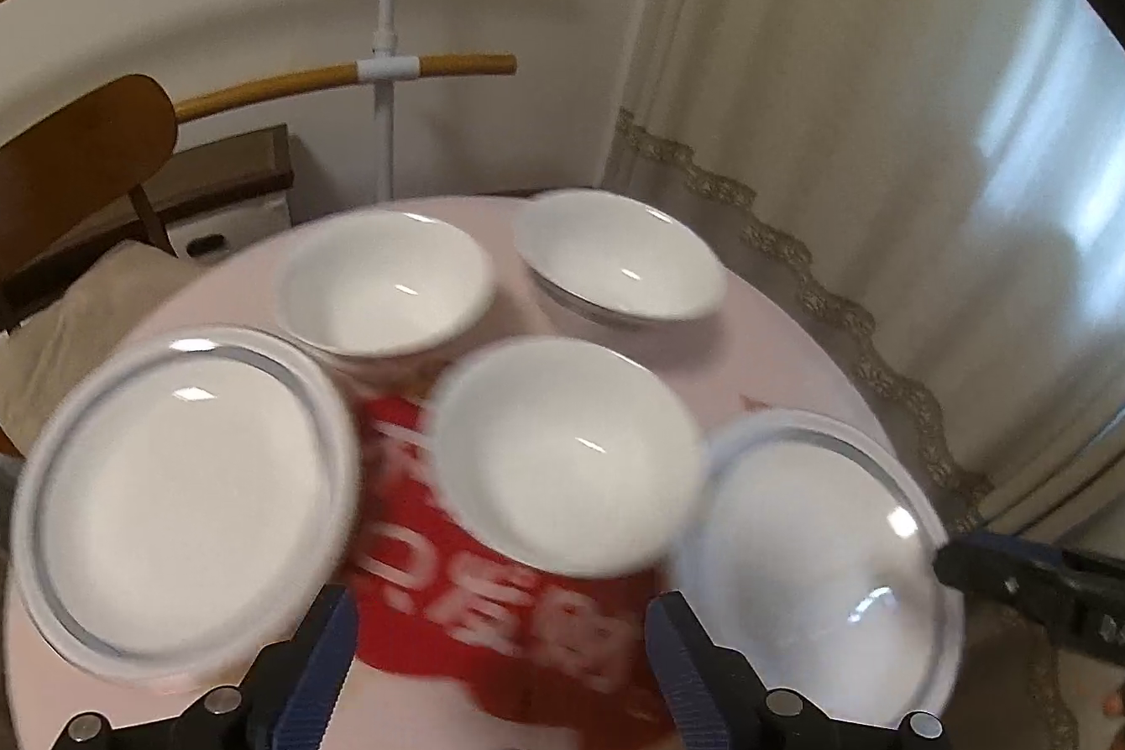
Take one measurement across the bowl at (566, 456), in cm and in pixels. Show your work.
True size ≈ 13.0 cm
Opposite edges: (433, 393), (688, 514)
Size in the image = √((688 - 433)² + (514 - 393)²) = 282 px
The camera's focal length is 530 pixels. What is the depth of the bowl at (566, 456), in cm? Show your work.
Depth = focal length · true size / size in the image = 530 · 13.0 / 282 = 24.4 cm
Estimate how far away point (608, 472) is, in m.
0.256
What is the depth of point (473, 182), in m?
1.628
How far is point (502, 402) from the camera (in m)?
0.257
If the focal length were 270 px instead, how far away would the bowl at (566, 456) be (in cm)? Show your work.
Depth = focal length · true size / size in the image = 270 · 13.0 / 282 = 12.4 cm
